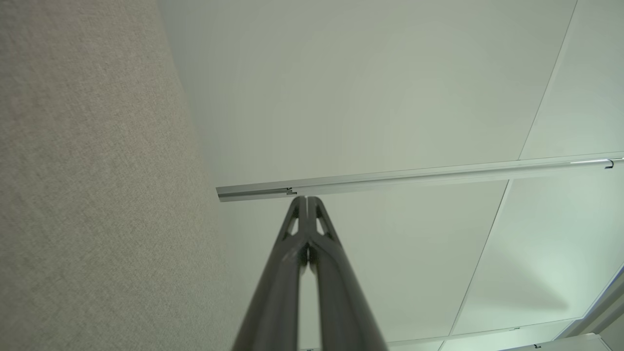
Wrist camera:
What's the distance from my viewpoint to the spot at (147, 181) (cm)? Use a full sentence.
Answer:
Seen from the camera, the spot at (147, 181) lies at a depth of 24 cm.
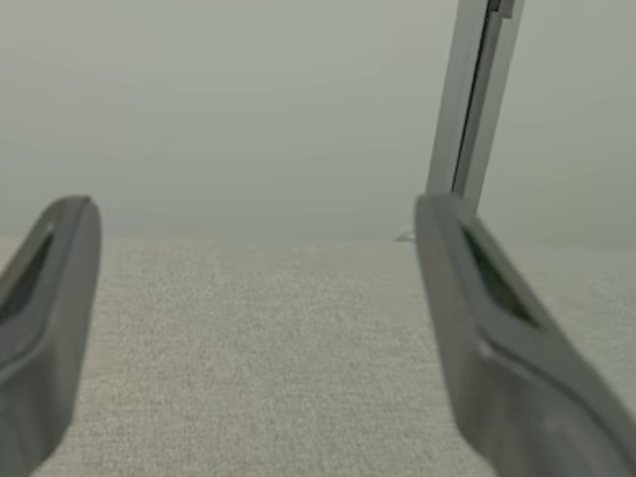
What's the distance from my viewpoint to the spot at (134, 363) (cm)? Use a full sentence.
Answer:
Seen from the camera, the spot at (134, 363) lies at a depth of 37 cm.
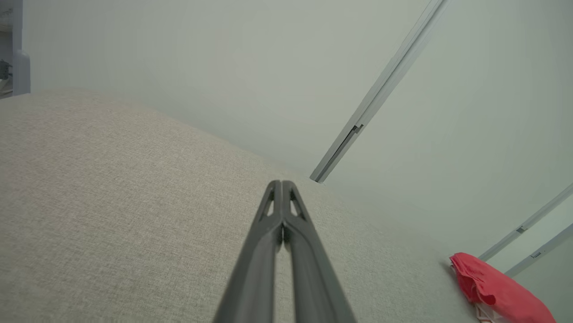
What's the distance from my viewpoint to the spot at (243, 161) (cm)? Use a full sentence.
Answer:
Seen from the camera, the spot at (243, 161) lies at a depth of 42 cm.
